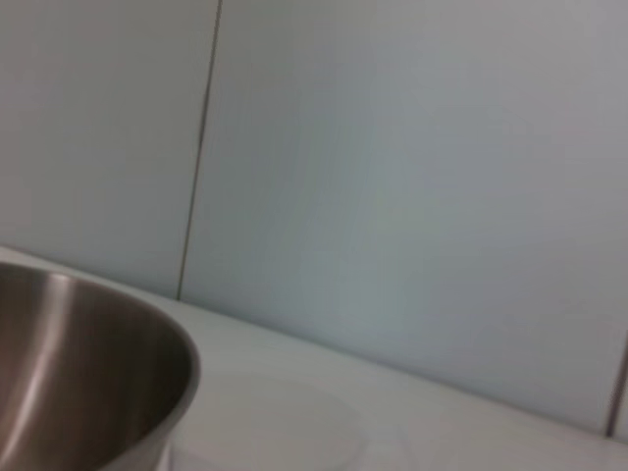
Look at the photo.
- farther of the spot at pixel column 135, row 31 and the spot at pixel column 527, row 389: the spot at pixel column 135, row 31
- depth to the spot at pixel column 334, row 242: 54.8 centimetres
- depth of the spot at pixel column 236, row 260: 59.7 centimetres
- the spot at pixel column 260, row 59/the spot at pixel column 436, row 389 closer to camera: the spot at pixel column 436, row 389
